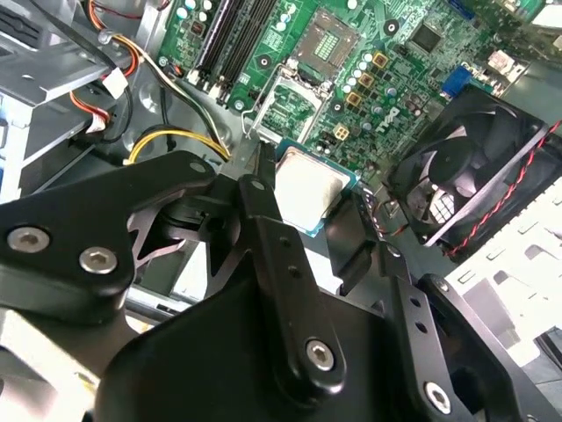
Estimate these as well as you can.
Operator: The cpu seen at (x=306, y=189): less than 200 millimeters from camera?
Robot: yes
Operator: The spot at (x=389, y=149): less than 400 millimeters from camera?
Robot: yes
Operator: The spot at (x=57, y=251): less than 30 millimeters from camera?
Robot: no
Operator: The spot at (x=237, y=360): less than 50 millimeters from camera?
Robot: no
Operator: The spot at (x=120, y=16): less than 500 millimeters from camera?
Robot: yes
Operator: The spot at (x=395, y=396): less than 30 millimeters from camera?
Robot: no
Operator: I'd like the distance from the camera to the spot at (x=97, y=300). Tell me briefly.
Robot: 62 millimeters or so.
Operator: Give the depth of the spot at (x=486, y=223) relative to the camera. Answer in a sentence.
Robot: The depth is 198 millimeters.
